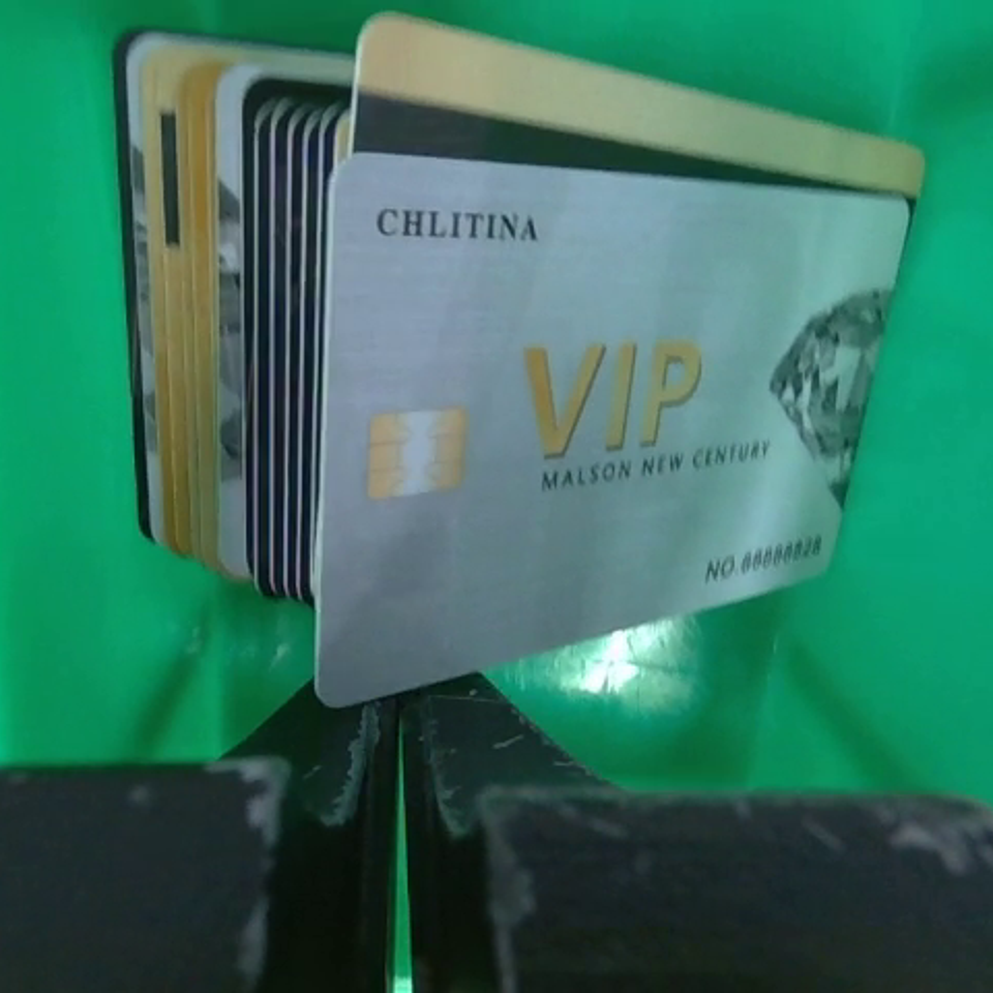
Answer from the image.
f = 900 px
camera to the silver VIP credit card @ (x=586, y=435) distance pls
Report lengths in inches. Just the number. 3.9
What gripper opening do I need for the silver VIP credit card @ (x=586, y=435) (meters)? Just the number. 0.054
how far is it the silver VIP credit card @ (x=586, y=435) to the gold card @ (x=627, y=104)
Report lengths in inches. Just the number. 1.3
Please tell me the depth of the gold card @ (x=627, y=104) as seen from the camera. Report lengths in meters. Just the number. 0.089
